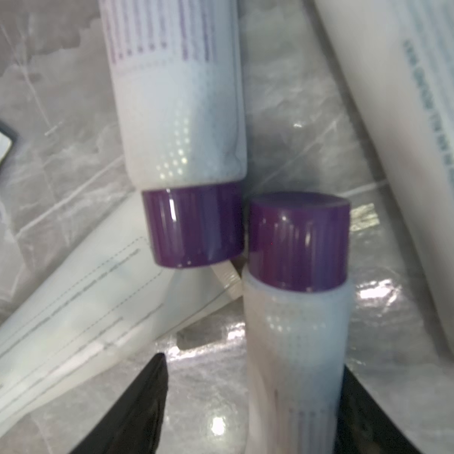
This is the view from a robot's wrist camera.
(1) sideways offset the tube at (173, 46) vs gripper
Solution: 0.7 in to the left
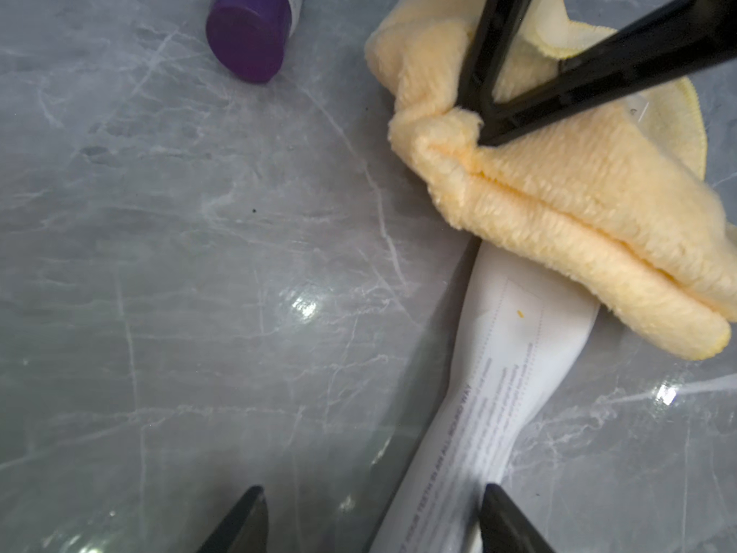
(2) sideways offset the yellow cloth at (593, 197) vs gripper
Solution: 2.4 in to the right
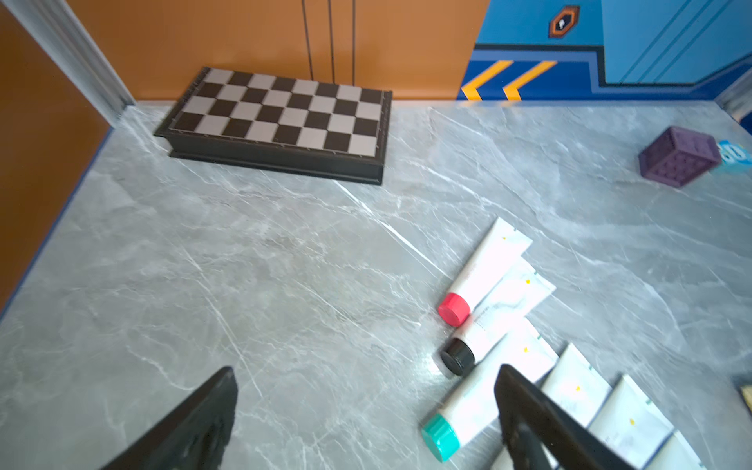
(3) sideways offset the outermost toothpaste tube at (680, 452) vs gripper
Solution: 11.4 in to the right
